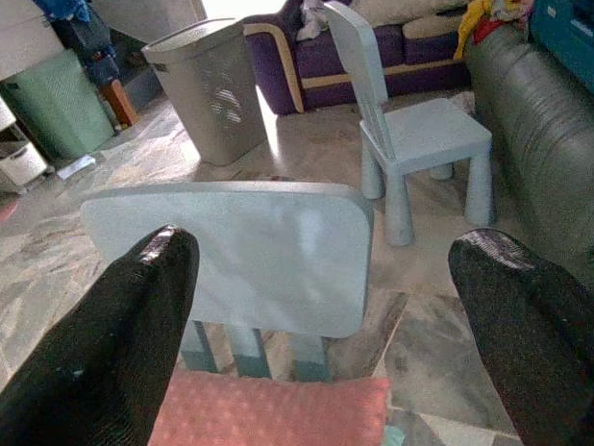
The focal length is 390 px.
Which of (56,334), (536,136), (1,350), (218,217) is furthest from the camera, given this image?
(1,350)

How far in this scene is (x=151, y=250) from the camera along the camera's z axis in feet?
0.275

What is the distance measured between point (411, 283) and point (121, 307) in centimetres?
106.6

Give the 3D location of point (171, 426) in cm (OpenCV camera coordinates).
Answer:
(-13.1, 21.3, 41.4)

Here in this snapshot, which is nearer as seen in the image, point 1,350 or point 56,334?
point 56,334

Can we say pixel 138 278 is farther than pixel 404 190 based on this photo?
No

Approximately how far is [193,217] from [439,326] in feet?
2.449

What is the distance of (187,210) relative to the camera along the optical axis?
1.394 ft

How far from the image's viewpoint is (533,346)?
0.232 ft

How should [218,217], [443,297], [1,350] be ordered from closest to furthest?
[218,217], [443,297], [1,350]

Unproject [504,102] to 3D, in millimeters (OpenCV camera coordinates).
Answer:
(517, -301, 981)

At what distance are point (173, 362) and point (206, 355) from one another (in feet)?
1.719

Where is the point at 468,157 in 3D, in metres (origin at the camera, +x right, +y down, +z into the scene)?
(0.444, -0.170, 1.019)

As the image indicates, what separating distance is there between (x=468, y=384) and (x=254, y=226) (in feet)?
2.286

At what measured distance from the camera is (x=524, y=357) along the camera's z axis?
0.074 metres

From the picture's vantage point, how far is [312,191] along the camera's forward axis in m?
0.370

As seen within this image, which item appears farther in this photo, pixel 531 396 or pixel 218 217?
pixel 218 217

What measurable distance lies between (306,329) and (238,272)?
0.103 m

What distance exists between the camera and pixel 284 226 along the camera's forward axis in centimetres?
39.2

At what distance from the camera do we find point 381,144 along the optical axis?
103.7cm

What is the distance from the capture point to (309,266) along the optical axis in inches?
16.02

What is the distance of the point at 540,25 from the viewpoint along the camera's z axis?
915mm
